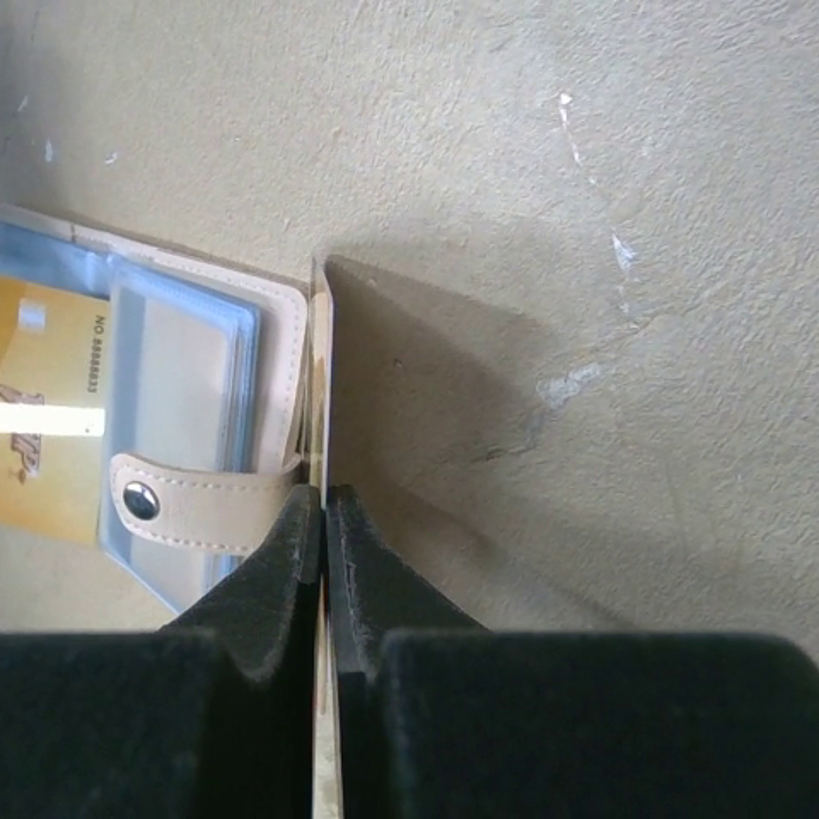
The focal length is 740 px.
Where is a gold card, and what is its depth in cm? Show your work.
Location: (28, 328)
Endpoints: (20, 526), (31, 284)
Apparent span = √((31 − 20)² + (526 − 284)²) = 242 px
True span ≈ 8.0 cm
Distance from the camera = focal length × true span / apparent span = 740 × 8.0 / 242 = 24.5 cm
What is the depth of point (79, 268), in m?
0.231
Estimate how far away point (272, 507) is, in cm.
16.7
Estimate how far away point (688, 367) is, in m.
0.120
